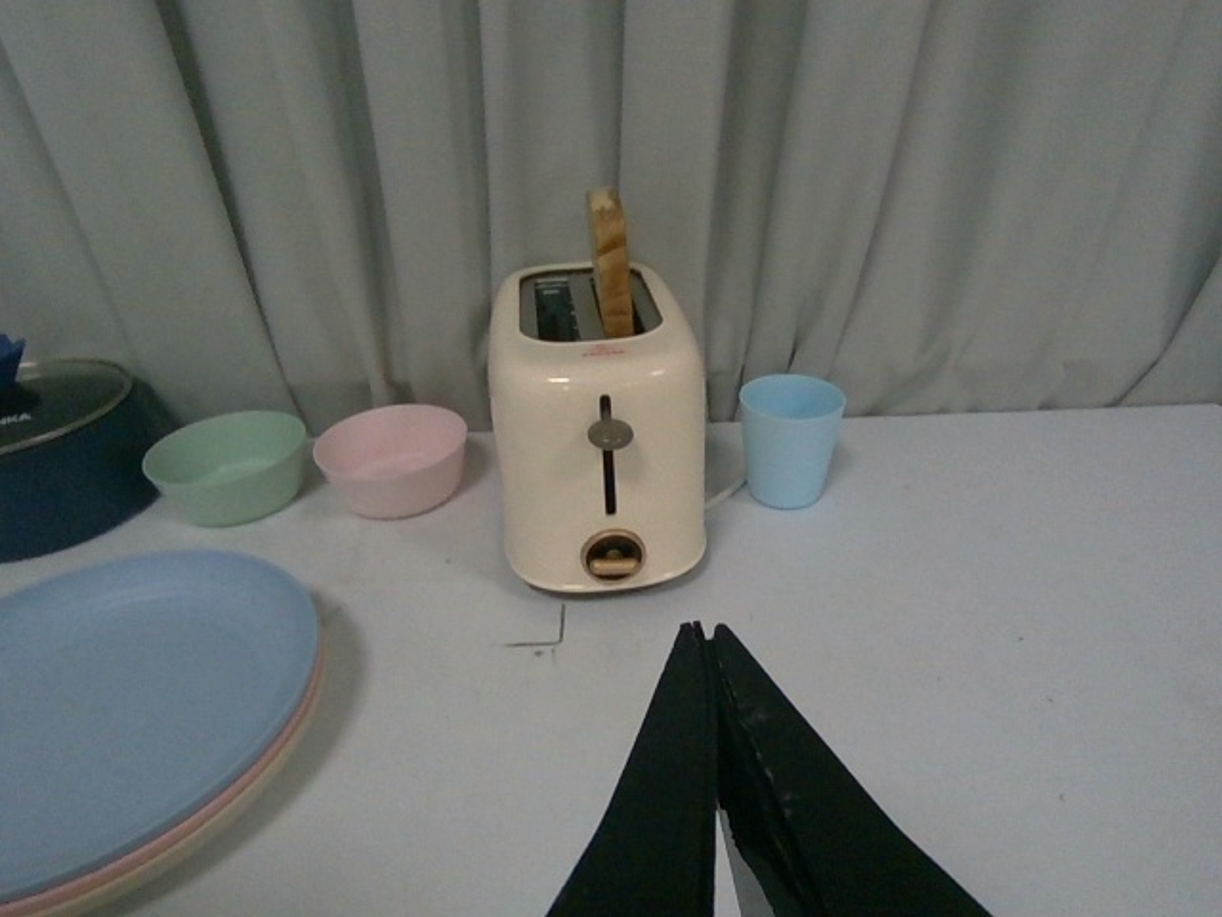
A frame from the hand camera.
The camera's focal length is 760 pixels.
Not the length, the width: how wide is the light blue cup near (793,436)? Answer: about 3 inches
length the light blue cup near (793,436) please Answer: about 4 inches
Between the blue plate near (134,698) and the light blue cup near (793,436), what's closest to the camera? Answer: the blue plate
In this picture, how far from the camera is the dark pot near (58,461)? Answer: about 21 inches
